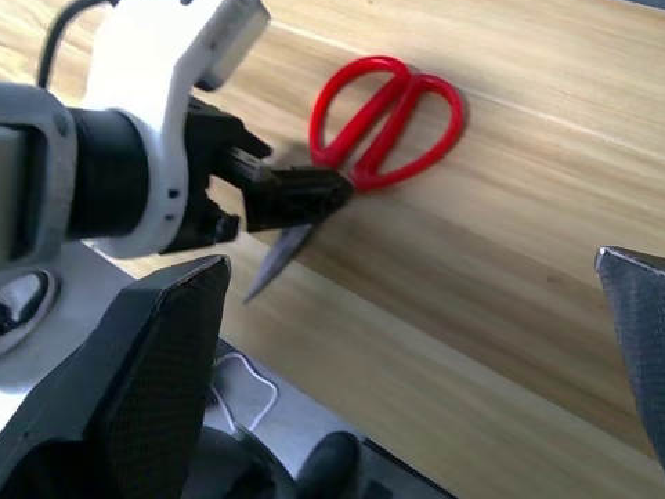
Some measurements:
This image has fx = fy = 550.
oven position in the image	oven not visible
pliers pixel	not in frame
